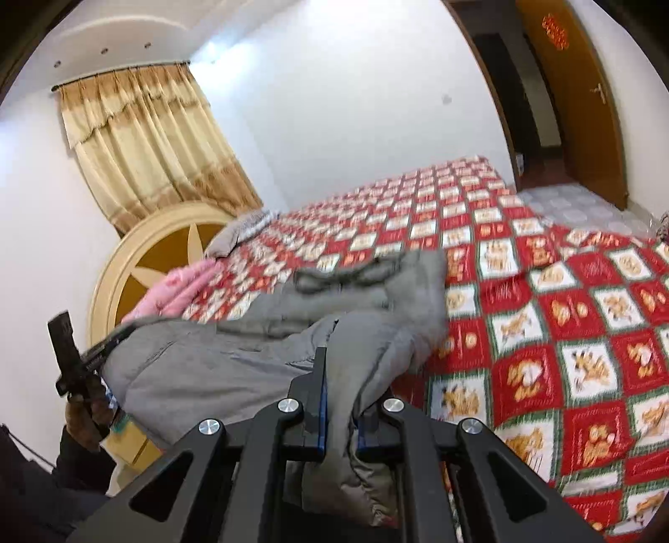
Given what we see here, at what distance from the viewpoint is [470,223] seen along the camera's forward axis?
2.054 feet

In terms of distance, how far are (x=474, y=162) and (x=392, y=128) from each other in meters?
1.259

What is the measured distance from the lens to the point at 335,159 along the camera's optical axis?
2484 millimetres

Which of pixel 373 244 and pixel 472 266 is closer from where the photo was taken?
pixel 472 266

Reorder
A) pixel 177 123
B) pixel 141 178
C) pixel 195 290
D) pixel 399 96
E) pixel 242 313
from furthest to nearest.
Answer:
1. pixel 399 96
2. pixel 177 123
3. pixel 141 178
4. pixel 195 290
5. pixel 242 313

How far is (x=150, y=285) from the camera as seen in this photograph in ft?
4.583

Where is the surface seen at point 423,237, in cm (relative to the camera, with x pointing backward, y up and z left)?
(-67.0, 9.3, -24.1)

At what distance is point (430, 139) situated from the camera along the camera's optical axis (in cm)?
206.8

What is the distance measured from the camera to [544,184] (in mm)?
2055

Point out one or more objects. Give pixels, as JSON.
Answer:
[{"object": "jacket", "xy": [232, 367]}]

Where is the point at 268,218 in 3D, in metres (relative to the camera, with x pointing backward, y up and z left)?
(-1.937, 0.417, 0.511)

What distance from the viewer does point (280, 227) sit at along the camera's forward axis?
63.32 inches

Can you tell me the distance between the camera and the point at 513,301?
0.348m

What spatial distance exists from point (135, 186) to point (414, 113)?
2373mm

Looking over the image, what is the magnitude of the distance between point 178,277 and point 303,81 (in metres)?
2.212

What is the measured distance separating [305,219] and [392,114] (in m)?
1.483

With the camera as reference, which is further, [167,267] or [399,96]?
[399,96]

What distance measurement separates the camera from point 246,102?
2.342 metres
